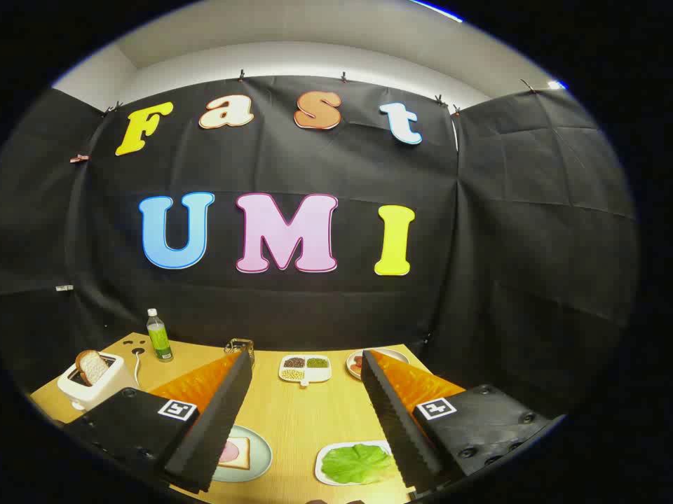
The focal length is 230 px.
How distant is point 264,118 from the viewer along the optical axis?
749mm

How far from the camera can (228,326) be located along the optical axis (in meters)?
0.746

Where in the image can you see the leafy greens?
(357, 463)

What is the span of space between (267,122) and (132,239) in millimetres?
771

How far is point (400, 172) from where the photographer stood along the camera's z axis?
0.886 m

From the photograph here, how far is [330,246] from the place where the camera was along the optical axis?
822 millimetres

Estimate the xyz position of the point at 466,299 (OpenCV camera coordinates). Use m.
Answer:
(0.592, 0.237, 0.899)

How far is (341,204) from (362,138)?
35.0 cm

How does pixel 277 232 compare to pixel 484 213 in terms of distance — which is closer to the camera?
pixel 277 232

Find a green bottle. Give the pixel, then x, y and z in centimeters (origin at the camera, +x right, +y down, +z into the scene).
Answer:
[159,336], at (-54.3, 30.0, 51.0)

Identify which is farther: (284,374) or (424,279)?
(424,279)

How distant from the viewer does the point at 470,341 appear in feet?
2.731

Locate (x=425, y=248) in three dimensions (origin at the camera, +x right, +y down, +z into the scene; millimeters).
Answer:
(379, -18, 924)

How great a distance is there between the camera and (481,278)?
864 mm

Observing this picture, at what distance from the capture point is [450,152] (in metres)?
0.952

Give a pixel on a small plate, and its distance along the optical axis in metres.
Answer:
[355, 363], 0.628 metres

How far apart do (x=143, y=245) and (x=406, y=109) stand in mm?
1384

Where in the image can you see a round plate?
(259,458)

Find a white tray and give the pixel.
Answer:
(324,458)

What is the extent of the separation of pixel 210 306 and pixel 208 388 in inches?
30.79

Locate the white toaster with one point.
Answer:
(94, 389)

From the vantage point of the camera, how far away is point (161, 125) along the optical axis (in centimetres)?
64.4

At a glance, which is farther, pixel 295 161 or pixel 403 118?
pixel 403 118
